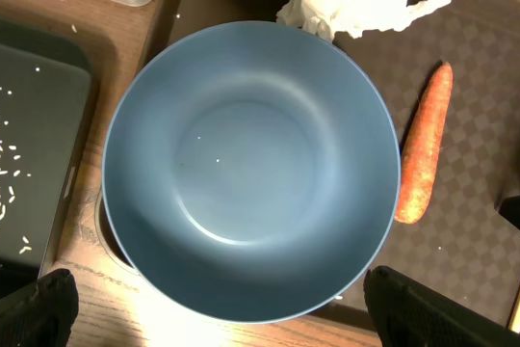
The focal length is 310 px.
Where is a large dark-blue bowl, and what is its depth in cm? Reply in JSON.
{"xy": [251, 165], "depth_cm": 25.3}
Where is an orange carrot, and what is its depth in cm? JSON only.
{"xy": [421, 150], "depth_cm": 24.4}
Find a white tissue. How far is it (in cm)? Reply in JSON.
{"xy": [326, 17], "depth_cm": 23.5}
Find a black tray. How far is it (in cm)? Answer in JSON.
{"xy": [46, 111], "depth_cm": 23.6}
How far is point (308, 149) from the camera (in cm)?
25.6
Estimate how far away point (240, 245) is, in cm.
25.4
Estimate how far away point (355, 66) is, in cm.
21.0
